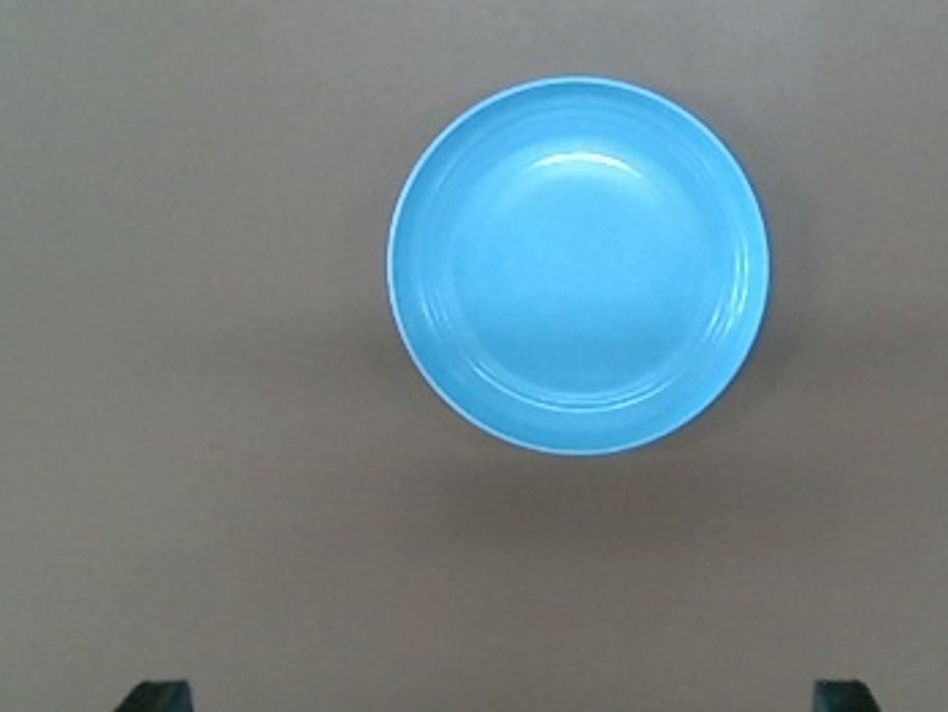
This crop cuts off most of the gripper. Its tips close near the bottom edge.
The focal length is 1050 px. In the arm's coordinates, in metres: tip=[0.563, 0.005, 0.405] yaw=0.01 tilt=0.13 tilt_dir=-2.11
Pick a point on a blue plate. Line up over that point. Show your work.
Blue plate: pixel (578, 242)
Going straight down, the gripper lands at: (605, 272)
Error right in the image ≈ -0.015 m
Error up in the image ≈ 0.016 m
Image right, in the arm's axes = (cos(yaw), sin(yaw)) = (cos(0.01), sin(0.01)) = (1.000, 0.010)
Image up, in the arm's axes = (-sin(yaw), cos(yaw)) = (-0.010, 1.000)
Move = error right * image right + error up * image up = -0.015 * (1.000, 0.010) + 0.016 * (-0.010, 1.000) = (-0.015, 0.016) m
New position = tip + move = (0.563, 0.005) + (-0.015, 0.016) = (0.548, 0.021) m
Distance to move = sqrt((-0.015)^2 + 0.016^2) = 0.022 m
Lined up to begin with (within 0.02 m)? 0.022 >= 0.02, so no
